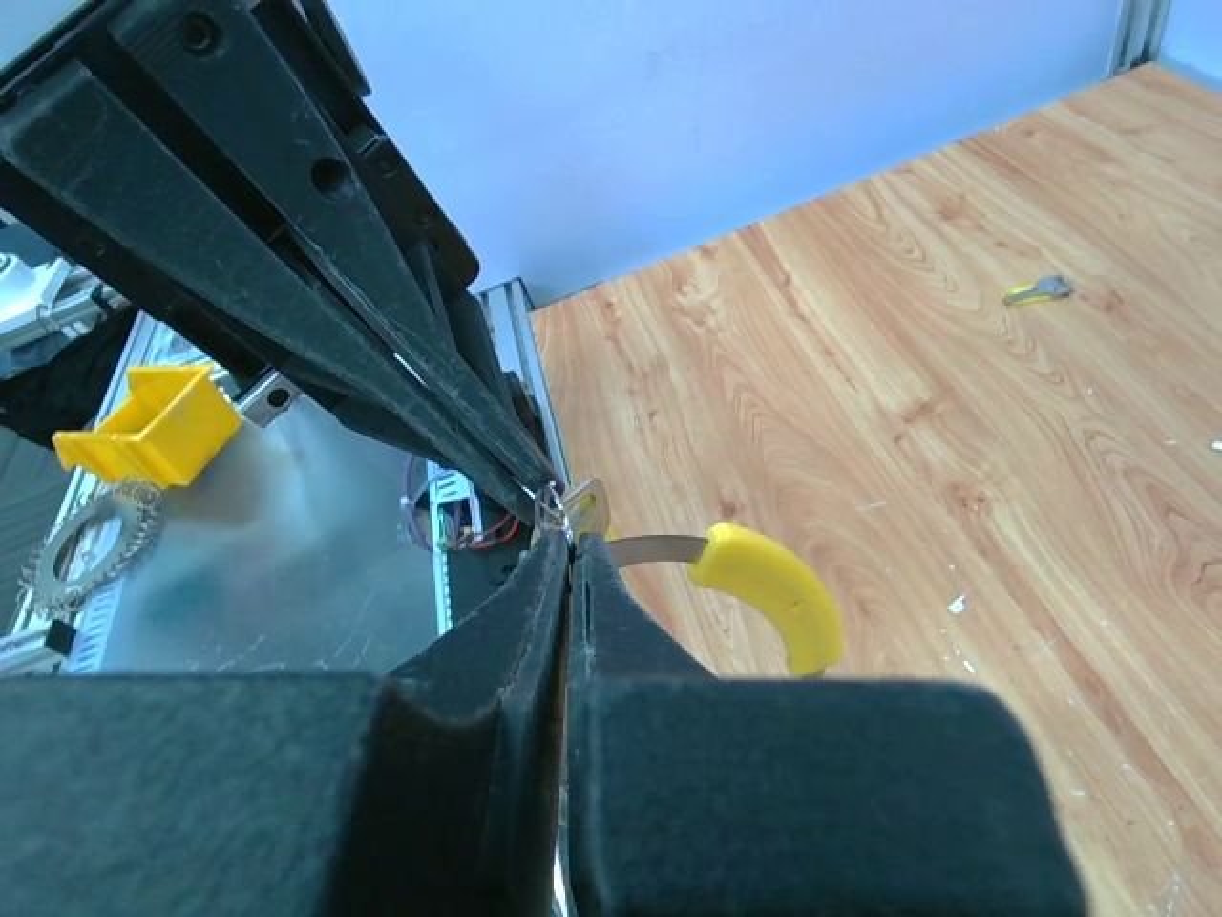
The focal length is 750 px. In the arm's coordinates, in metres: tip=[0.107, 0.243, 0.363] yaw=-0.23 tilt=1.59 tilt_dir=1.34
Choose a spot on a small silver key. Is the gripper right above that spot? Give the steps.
Small silver key: pixel (585, 501)
Going straight down, the gripper lands at: (769, 899)
Error right in the image ≈ -0.001 m
Error up in the image ≈ 0.020 m
Image right, in the arm's axes = (cos(yaw), sin(yaw)) = (cos(-0.23), sin(-0.23)) = (0.974, -0.228)
Image up, in the arm's axes = (-sin(yaw), cos(yaw)) = (0.228, 0.974)
Move = error right * image right + error up * image up = -0.001 * (0.974, -0.228) + 0.020 * (0.228, 0.974) = (0.004, 0.020) m
Goal = tip + move = (0.107, 0.243) + (0.004, 0.020) = (0.111, 0.263) m
Distance to move = sqrt(0.004^2 + 0.020^2) = 0.02040 m
Lined up (within 0.02 m)? 0.02040 >= 0.02, so no
